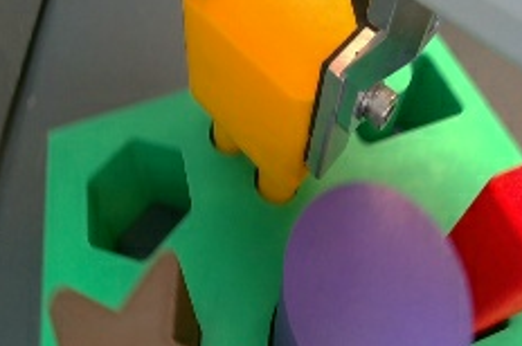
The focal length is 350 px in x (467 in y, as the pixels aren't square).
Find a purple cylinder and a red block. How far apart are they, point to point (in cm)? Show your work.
Purple cylinder: at (372, 331), depth ≈ 9.5 cm
Red block: at (491, 239), depth ≈ 11.8 cm
Offset in the image plane ≈ 5.1 cm
Depth offset = 11.8 − 9.5 = 2.3 cm
Total distance = √(offset in the image plane² + depth offset²) = √(5.1² + 2.3²) = 5.6 cm
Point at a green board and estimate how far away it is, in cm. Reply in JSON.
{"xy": [444, 144], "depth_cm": 18.1}
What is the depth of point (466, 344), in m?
0.092
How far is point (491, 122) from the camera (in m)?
0.187
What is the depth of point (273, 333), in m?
0.135
